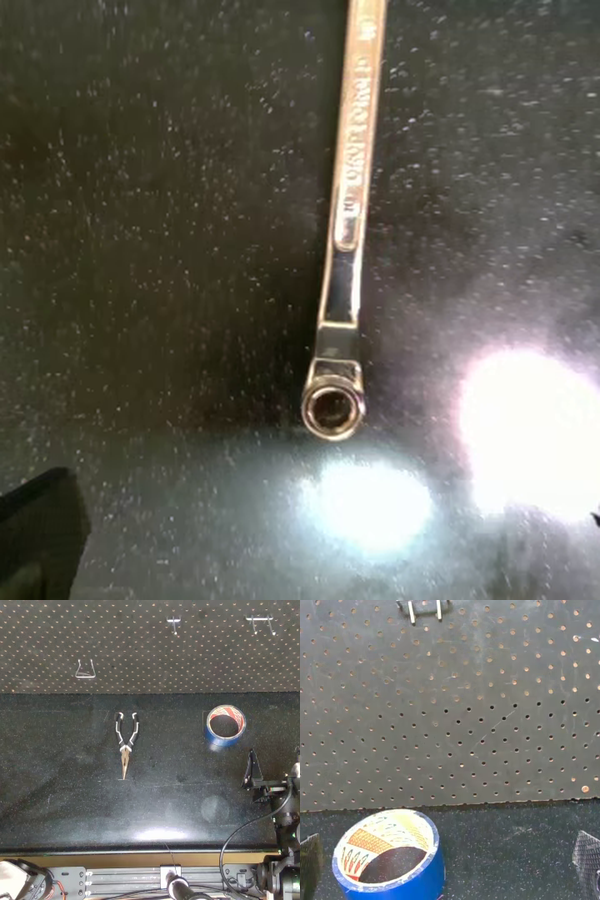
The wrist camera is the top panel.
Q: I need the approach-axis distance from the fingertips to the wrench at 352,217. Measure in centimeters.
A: The along-axis distance from the fingertips to the wrench at 352,217 works out to 9.6 cm.
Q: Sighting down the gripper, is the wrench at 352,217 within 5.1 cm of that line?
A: yep
